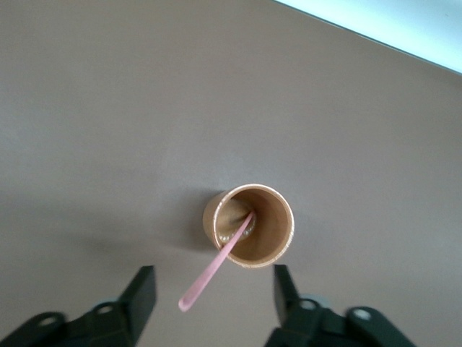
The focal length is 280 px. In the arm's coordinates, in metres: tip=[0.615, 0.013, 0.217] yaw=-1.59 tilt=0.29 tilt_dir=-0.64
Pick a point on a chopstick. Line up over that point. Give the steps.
Chopstick: pixel (216, 264)
Spot straight below the gripper: (196, 239)
Error right in the image ≈ 0.009 m
Error up in the image ≈ -0.005 m
Image right, in the arm's axes = (cos(yaw), sin(yaw)) = (cos(-1.59), sin(-1.59)) = (-0.019, -1.000)
Image up, in the arm's axes = (-sin(yaw), cos(yaw)) = (1.000, -0.019)
Move = error right × image right + error up × image up = 0.009 × (-0.019, -1.000) + (-0.005) × (1.000, -0.019) = (-0.005, -0.009) m
Goal = tip + move = (0.615, 0.013) + (-0.005, -0.009) = (0.610, 0.004) m
Distance to move = √((-0.005)² + (-0.009)²) = 0.010 m
Lined up to begin with (within 0.02 m)? 0.010 < 0.02, so yes
